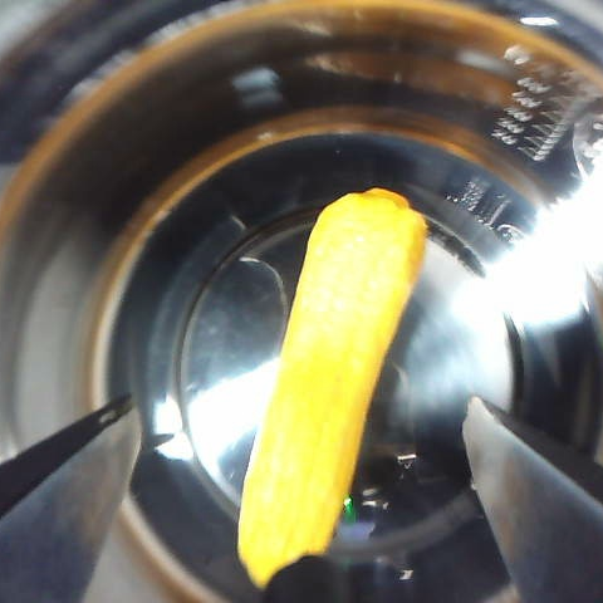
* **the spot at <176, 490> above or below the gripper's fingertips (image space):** below
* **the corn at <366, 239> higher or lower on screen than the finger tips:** higher
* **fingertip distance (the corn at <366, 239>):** 7 centimetres
